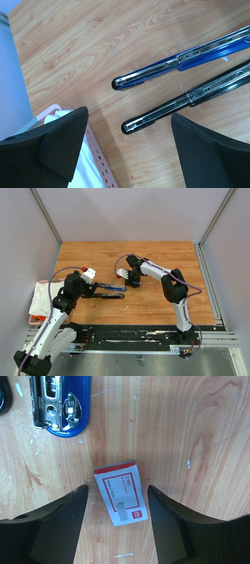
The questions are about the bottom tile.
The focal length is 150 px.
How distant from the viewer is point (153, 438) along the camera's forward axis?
0.131m

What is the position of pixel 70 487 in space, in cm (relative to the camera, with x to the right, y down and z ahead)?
(-5.3, 1.8, 15.1)

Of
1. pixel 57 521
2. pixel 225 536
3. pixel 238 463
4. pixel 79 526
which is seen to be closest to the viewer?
pixel 225 536

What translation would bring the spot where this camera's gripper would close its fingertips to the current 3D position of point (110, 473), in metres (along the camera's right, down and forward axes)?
(-0.005, -0.015, -0.016)

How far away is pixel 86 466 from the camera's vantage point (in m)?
0.141

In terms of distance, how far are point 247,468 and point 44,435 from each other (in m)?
0.195

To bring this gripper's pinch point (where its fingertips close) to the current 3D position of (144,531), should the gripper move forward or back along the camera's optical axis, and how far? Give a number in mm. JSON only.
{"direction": "forward", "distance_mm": 43}

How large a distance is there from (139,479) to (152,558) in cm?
15.1

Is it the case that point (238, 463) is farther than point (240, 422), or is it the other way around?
point (238, 463)

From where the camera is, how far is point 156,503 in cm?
11.2

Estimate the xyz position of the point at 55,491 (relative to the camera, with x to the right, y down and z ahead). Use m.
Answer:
(-0.069, 0.022, 0.152)

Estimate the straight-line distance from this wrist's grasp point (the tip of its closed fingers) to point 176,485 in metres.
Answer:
0.062

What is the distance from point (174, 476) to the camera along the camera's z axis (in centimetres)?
15.2

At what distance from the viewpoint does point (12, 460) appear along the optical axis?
0.435ft

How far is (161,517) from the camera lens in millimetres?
98

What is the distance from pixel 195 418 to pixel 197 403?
1.2 cm

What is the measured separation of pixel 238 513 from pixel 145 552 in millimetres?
131

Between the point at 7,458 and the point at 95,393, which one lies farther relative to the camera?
the point at 7,458

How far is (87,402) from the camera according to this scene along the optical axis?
10.9 centimetres

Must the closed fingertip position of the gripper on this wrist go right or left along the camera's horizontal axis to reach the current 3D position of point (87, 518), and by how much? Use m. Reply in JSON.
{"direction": "left", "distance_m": 0.035}

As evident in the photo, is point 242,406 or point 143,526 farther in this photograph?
point 143,526

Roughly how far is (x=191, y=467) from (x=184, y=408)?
58mm

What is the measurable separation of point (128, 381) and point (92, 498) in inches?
4.43

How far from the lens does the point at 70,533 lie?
0.103 m

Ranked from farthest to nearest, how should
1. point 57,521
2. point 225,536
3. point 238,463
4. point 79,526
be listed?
point 238,463
point 79,526
point 57,521
point 225,536

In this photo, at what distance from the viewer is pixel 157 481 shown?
0.154m

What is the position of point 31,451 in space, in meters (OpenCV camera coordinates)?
(-0.080, -0.015, 0.130)
